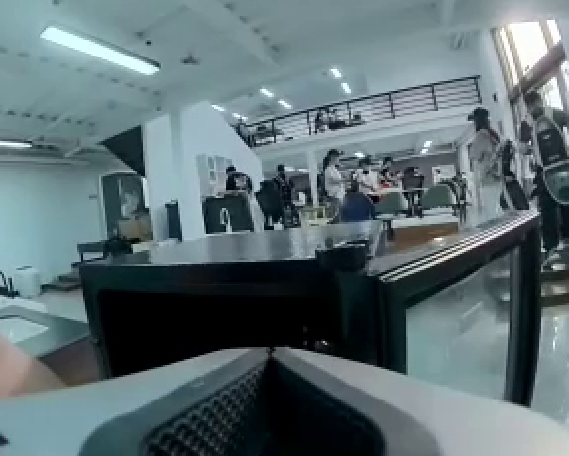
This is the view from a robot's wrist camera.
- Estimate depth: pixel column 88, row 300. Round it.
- around 39 centimetres
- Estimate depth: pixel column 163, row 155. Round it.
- around 392 centimetres
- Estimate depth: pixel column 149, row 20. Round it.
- around 217 centimetres
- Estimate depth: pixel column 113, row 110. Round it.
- around 363 centimetres
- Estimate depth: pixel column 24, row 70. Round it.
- around 233 centimetres
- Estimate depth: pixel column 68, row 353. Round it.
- around 87 centimetres
